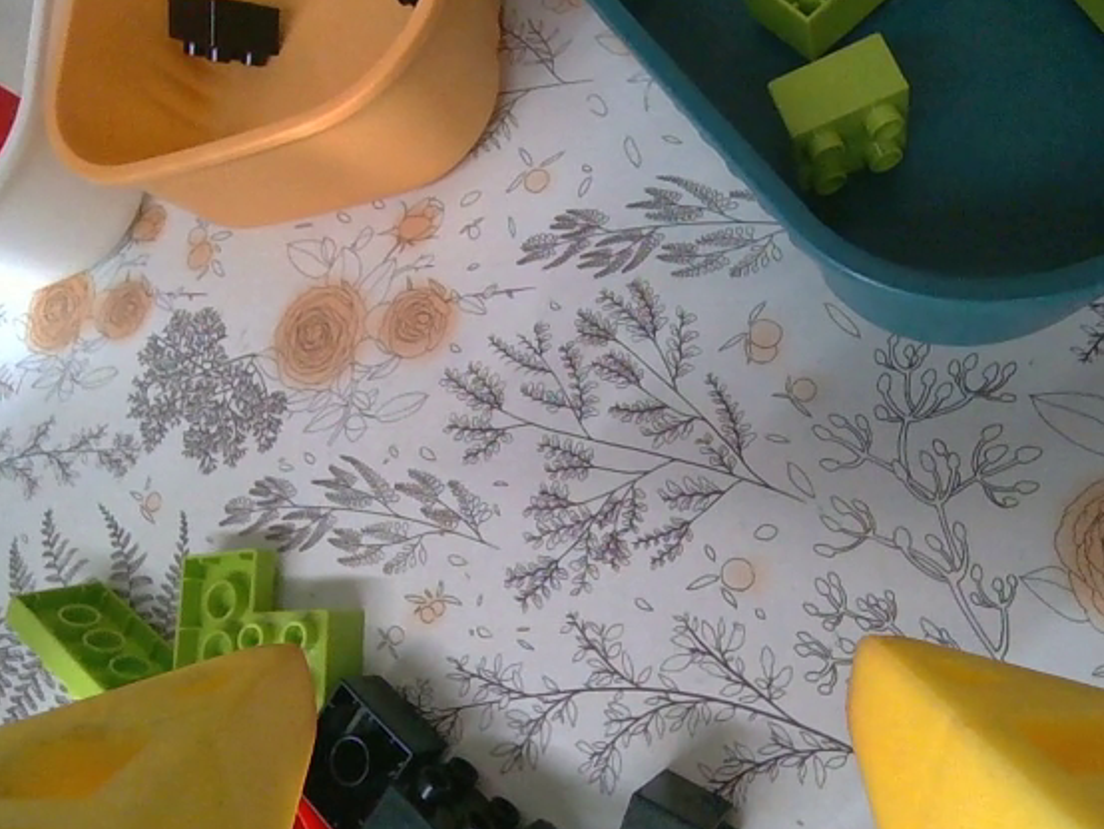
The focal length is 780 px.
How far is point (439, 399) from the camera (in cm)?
26.2
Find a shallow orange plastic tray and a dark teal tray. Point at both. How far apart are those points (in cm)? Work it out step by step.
Shallow orange plastic tray: pixel (377, 94), depth ~ 22.4 cm
Dark teal tray: pixel (1047, 184), depth ~ 21.0 cm
Difference across the image ~ 18.8 cm
Depth difference = 22.4 - 21.0 = 1.4 cm
Distance = sqrt(difference across the image**2 + depth difference**2) = sqrt(18.8**2 + 1.4**2) = 18.9 cm
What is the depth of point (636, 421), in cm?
23.5
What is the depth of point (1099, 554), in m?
0.185
